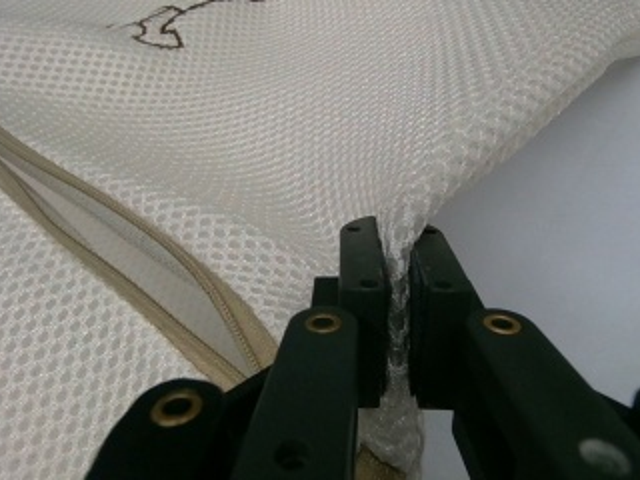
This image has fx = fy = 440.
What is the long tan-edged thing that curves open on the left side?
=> A partly open zipper
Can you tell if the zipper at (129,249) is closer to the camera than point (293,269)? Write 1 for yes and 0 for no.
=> 0
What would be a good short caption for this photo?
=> Black gripper pinching a white mesh bag
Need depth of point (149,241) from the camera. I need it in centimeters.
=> 13.8 centimeters
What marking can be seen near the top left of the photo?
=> There is a thin, dark brown line drawing or stitched outline.
